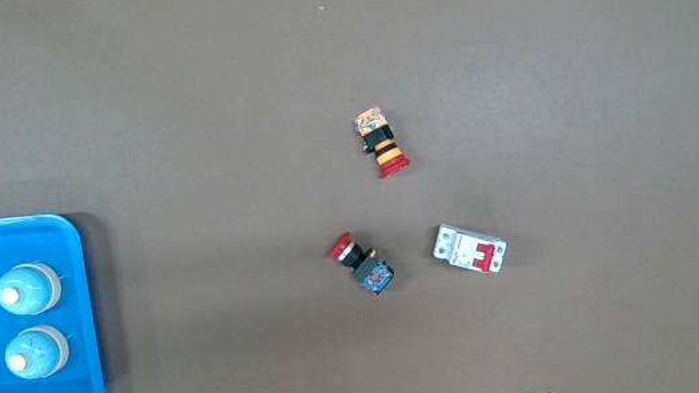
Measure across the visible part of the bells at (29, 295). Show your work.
Physical size ≈ 6.2 cm
Edge pixels: (29, 263), (29, 315)
Apparent size = 315 - 263 = 52 px
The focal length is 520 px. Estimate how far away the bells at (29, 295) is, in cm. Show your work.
Distance = focal length × physical size / apparent size = 520 × 6.2 / 52 = 62.0 cm
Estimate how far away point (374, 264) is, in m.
0.61
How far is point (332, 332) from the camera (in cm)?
64.6
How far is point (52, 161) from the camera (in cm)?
62.7
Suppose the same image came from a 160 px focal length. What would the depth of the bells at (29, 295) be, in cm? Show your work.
Distance = focal length × physical size / apparent size = 160 × 6.2 / 52 = 19.1 cm
